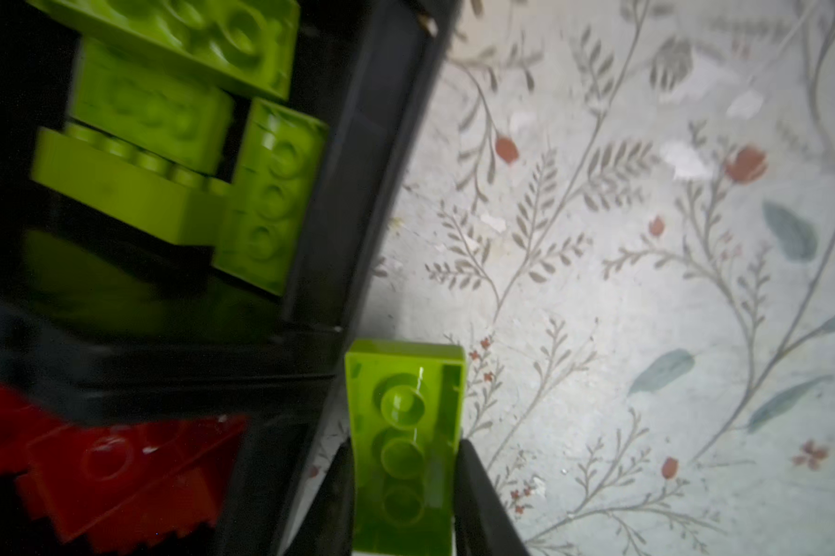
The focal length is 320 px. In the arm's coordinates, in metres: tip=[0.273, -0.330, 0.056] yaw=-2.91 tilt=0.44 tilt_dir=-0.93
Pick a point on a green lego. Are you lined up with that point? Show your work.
Green lego: at (404, 388)
Where the gripper would land: (401, 458)
Error right in the image ≈ 0.002 m
Error up in the image ≈ 0.023 m
Image right, in the arm's axes = (cos(yaw), sin(yaw)) = (cos(-2.91), sin(-2.91)) = (-0.973, -0.230)
Image up, in the arm's axes = (-sin(yaw), cos(yaw)) = (0.230, -0.973)
Move = error right × image right + error up × image up = 0.002 × (-0.973, -0.230) + 0.023 × (0.230, -0.973) = (0.003, -0.023) m
Goal = tip + move = (0.273, -0.330) + (0.003, -0.023) = (0.276, -0.353) m
Distance to move = √(0.003² + (-0.023)²) = 0.023 m
Lined up (within 0.02 m)? 0.023 ≥ 0.02, so no
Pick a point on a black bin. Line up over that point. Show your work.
Black bin: at (361, 169)
Where the gripper would land: (401, 458)
Error right in the image ≈ -0.012 m
Error up in the image ≈ 0.081 m
Image right, in the arm's axes = (cos(yaw), sin(yaw)) = (cos(-2.91), sin(-2.91)) = (-0.973, -0.230)
Image up, in the arm's axes = (-sin(yaw), cos(yaw)) = (0.230, -0.973)
Move = error right × image right + error up × image up = -0.012 × (-0.973, -0.230) + 0.081 × (0.230, -0.973) = (0.030, -0.076) m
Goal = tip + move = (0.273, -0.330) + (0.030, -0.076) = (0.303, -0.406) m
Distance to move = √(0.030² + (-0.076)²) = 0.082 m
Lined up before moving (within 0.02 m)? 0.082 ≥ 0.02, so no
